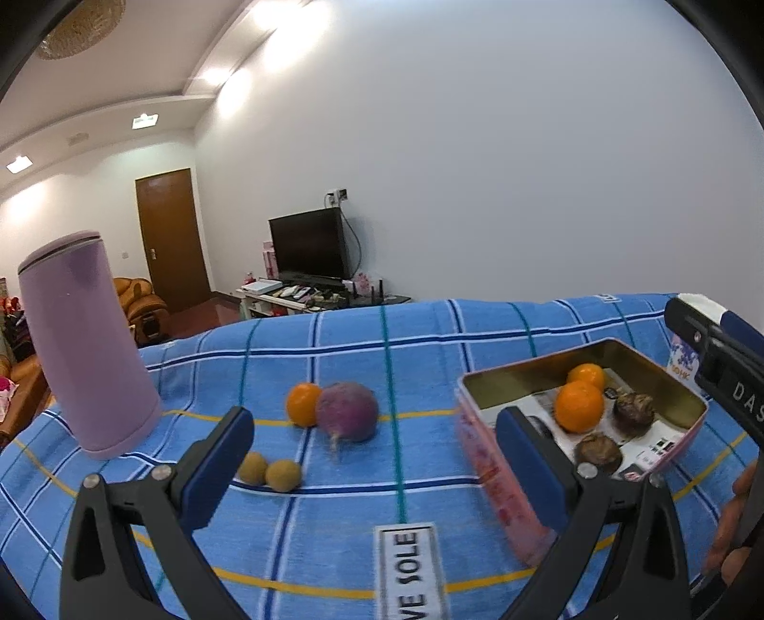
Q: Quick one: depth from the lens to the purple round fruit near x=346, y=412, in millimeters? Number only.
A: 214
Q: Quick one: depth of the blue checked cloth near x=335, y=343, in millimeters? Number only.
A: 307
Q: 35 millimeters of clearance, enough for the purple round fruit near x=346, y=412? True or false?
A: False
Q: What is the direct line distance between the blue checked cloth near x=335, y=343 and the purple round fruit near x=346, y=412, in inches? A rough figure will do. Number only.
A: 4
